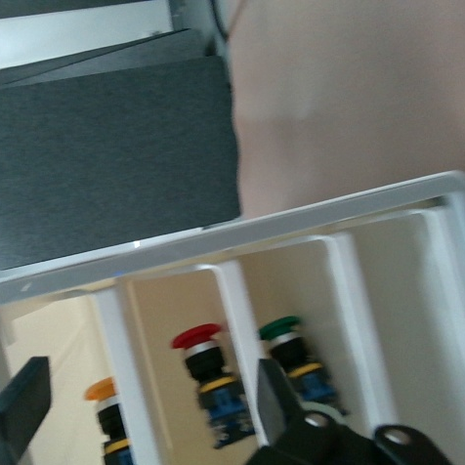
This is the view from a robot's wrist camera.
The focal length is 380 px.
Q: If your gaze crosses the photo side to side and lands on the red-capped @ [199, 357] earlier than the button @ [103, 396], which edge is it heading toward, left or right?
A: left
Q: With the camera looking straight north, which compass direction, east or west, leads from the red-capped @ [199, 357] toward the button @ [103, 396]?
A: west
